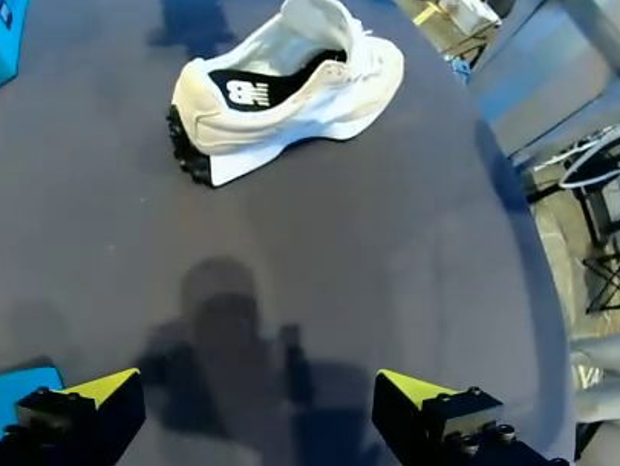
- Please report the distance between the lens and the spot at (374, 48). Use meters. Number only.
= 0.315
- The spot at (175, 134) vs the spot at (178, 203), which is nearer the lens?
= spot at (175, 134)
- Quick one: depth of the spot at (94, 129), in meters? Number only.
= 0.291
